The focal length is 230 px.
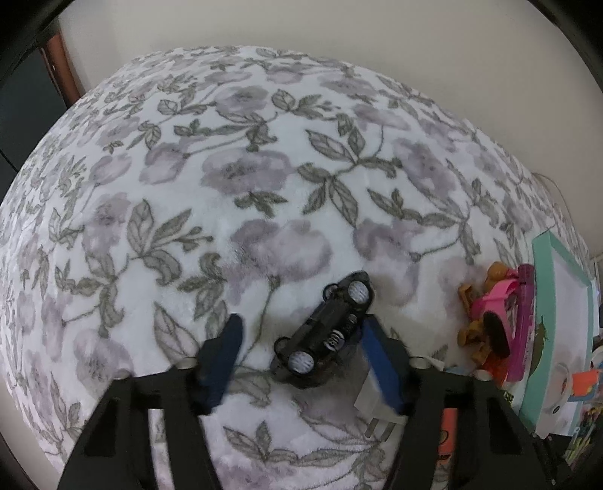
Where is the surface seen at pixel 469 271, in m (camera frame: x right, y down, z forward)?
(0.141, 0.011, 0.157)

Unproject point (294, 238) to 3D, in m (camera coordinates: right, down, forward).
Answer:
(-0.004, -0.013, 0.155)

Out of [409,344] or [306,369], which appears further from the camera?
[409,344]

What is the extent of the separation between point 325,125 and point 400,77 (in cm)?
23.0

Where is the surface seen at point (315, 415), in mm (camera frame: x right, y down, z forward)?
(9, 94, 116)

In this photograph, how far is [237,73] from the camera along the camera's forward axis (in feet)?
0.78

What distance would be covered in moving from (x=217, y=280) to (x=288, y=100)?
20.6cm

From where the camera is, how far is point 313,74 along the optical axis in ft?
0.80

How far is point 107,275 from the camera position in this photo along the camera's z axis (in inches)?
5.24

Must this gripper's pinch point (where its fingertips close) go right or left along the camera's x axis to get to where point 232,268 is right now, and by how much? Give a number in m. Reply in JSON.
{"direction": "left", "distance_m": 0.044}

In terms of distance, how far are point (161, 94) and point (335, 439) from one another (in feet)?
1.38

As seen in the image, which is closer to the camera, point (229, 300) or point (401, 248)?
point (229, 300)

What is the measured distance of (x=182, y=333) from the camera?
0.416 feet

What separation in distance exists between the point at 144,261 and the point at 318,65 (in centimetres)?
34.2

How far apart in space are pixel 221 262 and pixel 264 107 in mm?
173

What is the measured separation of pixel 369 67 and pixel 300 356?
16.49 inches

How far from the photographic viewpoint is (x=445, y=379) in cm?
6.1

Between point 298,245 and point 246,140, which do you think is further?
point 246,140

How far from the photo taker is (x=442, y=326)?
140mm

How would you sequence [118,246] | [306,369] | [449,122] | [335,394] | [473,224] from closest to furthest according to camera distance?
[306,369]
[335,394]
[118,246]
[473,224]
[449,122]

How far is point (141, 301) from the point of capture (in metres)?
0.13

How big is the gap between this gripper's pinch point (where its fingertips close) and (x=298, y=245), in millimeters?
49

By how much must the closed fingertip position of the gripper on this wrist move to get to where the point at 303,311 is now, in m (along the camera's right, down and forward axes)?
(0.002, -0.003, 0.008)

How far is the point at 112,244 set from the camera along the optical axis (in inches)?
5.58

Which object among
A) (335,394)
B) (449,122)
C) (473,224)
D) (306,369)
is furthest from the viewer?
(449,122)

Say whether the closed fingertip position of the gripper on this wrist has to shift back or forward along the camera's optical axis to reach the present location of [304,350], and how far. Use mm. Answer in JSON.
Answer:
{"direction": "back", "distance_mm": 28}

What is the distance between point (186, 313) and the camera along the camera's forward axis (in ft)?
0.43
